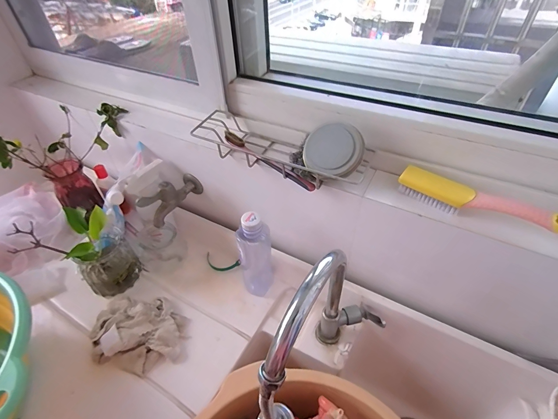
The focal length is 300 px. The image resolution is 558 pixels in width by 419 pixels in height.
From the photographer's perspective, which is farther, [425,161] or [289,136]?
[289,136]

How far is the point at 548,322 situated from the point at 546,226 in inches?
8.62

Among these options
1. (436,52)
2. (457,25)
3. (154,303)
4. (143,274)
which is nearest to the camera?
(154,303)

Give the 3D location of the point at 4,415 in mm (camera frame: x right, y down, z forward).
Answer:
(-298, 223, 330)

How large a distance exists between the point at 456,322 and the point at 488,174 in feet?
0.918

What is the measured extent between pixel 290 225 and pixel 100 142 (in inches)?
17.42

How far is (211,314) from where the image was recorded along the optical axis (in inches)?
22.25

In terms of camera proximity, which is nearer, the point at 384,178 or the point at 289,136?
the point at 384,178

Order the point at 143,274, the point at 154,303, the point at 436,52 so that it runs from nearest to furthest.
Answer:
the point at 154,303, the point at 143,274, the point at 436,52

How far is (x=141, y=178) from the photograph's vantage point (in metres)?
0.578

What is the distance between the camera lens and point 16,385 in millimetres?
354

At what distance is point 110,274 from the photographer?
0.573 meters

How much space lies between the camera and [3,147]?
52.3cm

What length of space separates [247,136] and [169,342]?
1.224ft

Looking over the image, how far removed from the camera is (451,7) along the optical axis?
1005 millimetres

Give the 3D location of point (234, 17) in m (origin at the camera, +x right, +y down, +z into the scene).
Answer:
(-0.068, -0.296, 0.468)

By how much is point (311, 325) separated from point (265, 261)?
141 mm

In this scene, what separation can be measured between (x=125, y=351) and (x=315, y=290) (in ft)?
1.293

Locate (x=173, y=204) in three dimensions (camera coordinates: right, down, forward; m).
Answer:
(-0.201, -0.009, 0.579)

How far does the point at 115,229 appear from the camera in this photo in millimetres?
593

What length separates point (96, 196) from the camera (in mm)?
708

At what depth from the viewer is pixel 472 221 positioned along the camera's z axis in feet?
1.259

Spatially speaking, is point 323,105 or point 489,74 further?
point 489,74
